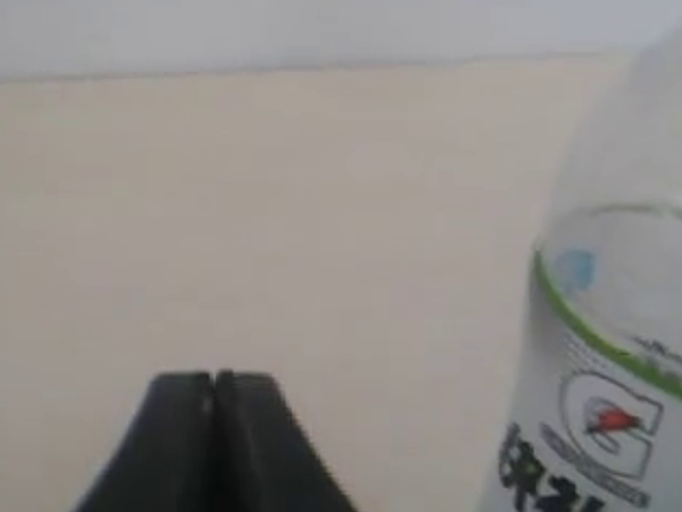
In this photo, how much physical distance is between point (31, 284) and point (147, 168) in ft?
0.372

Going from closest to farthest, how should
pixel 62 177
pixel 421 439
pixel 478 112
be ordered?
pixel 421 439
pixel 62 177
pixel 478 112

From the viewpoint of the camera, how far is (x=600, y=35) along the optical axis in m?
0.708

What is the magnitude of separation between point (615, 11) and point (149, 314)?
415 mm

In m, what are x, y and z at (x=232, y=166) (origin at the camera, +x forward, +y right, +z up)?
(0.534, -0.054, 0.045)

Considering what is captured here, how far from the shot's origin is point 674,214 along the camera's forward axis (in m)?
0.199

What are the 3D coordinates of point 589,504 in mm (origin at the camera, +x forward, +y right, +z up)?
(220, 47, -47)

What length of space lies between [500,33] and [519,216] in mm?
177

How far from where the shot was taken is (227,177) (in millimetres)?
522

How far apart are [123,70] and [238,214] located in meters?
0.144

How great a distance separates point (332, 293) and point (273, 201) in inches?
2.95

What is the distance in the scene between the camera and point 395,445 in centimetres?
38.4

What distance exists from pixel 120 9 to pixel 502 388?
0.290m

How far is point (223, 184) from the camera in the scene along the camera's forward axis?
1.697 ft

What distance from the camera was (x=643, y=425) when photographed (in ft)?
0.677

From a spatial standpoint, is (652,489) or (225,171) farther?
(225,171)

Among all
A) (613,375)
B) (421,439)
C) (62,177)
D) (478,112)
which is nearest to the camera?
(613,375)

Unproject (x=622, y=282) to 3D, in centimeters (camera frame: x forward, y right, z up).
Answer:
(20.4, 5.0, -0.4)

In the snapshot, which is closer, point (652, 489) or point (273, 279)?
point (652, 489)

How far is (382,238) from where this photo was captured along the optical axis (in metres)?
0.501

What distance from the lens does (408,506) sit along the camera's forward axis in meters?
0.361

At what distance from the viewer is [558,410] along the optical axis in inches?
8.49

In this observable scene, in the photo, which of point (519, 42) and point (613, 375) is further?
point (519, 42)
